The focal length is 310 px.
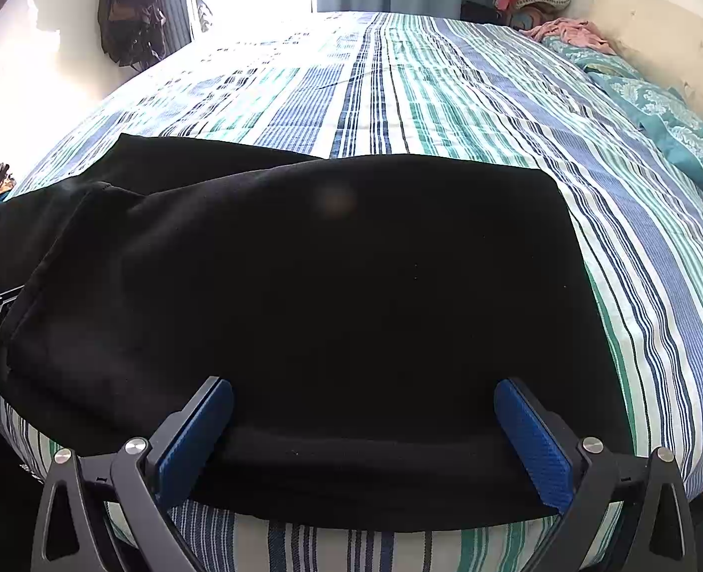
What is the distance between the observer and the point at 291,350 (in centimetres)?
11.8

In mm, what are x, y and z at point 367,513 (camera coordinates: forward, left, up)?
(86, -5, -79)

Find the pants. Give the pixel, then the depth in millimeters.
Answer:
(337, 298), 126 millimeters

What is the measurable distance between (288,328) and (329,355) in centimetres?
2.0

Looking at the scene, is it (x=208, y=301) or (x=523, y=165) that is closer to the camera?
(x=208, y=301)

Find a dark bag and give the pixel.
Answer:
(125, 22)

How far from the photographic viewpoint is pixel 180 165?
0.182 m

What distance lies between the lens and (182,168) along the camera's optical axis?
180 millimetres

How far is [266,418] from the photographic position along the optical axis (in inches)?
4.14

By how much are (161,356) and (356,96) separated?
0.340m

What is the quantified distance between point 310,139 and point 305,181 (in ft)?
0.425

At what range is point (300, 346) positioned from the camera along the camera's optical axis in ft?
0.389

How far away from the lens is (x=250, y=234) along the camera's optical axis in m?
0.138

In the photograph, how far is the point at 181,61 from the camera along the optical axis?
2.066 ft

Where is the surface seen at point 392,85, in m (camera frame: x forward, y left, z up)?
(0.351, -0.053, 0.272)

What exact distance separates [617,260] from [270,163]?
0.254m

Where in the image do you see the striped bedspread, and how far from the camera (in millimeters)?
(457, 98), 340 millimeters

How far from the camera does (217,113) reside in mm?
306

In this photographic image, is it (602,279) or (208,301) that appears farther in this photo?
(602,279)

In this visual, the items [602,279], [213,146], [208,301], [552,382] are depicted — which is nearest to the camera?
[552,382]

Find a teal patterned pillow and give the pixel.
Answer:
[681,133]
